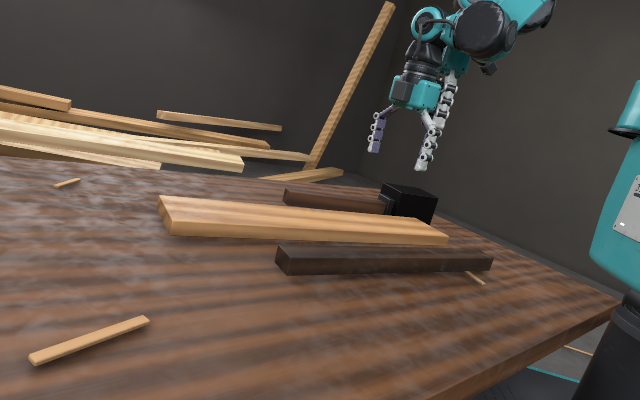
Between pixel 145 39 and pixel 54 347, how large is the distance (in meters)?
2.873

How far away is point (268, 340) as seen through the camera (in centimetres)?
46.5

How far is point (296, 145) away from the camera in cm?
387.0

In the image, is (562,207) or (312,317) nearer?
(312,317)

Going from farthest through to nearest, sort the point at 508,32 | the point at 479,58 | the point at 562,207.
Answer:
1. the point at 562,207
2. the point at 479,58
3. the point at 508,32

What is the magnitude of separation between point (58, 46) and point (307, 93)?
195.9cm

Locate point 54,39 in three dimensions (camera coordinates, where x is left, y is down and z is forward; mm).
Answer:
(1632, -987, 2461)

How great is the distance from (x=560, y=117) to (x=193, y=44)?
109.39 inches

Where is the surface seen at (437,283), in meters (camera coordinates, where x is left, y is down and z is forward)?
(-0.229, 0.162, 0.779)

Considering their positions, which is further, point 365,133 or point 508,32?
point 365,133

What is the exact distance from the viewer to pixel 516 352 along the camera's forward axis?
595mm

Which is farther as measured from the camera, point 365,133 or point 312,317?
point 365,133

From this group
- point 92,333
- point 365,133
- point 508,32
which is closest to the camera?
point 92,333

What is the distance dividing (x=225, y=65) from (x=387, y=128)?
1.827 metres

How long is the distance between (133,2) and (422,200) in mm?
2497

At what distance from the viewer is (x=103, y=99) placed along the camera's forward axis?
8.974 feet

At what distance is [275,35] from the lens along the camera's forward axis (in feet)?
10.952

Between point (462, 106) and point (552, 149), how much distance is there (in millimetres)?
871

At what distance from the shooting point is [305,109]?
3787 millimetres

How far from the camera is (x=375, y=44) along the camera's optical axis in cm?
314.1

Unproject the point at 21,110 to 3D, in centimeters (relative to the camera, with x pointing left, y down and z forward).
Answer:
(157.7, -47.3, 211.4)

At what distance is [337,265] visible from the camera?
26.79 inches

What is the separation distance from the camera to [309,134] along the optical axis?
3.920 metres
